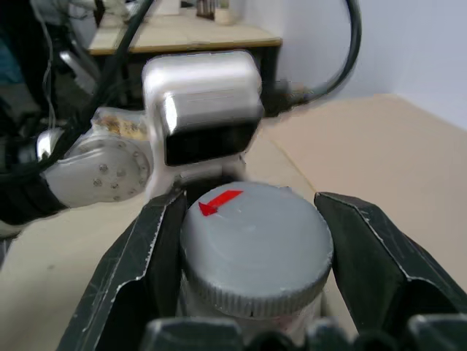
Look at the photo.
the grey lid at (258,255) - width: 0.043 m
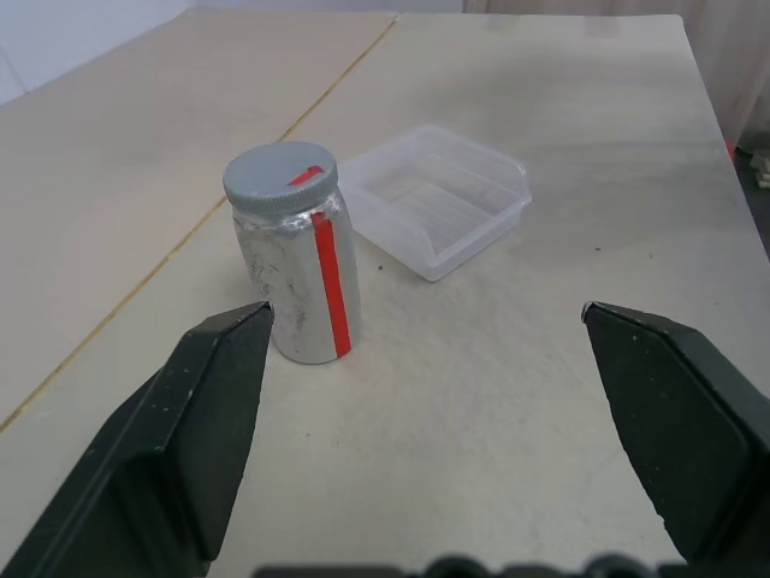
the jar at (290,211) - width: 0.051 m
